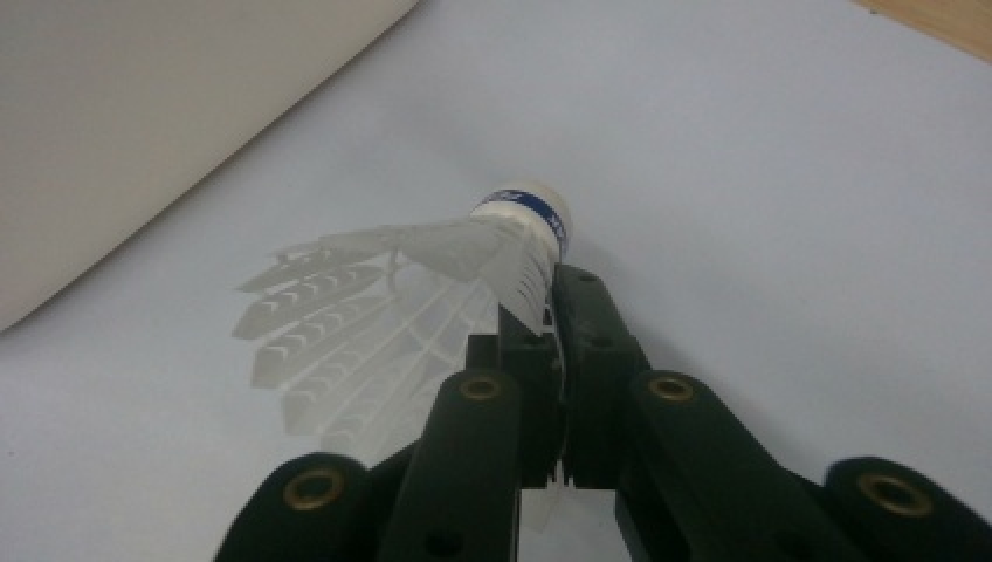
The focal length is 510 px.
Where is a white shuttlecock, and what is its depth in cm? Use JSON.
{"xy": [380, 296], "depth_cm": 15.8}
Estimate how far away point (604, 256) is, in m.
0.179
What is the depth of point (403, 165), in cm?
19.6
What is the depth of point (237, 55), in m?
0.163
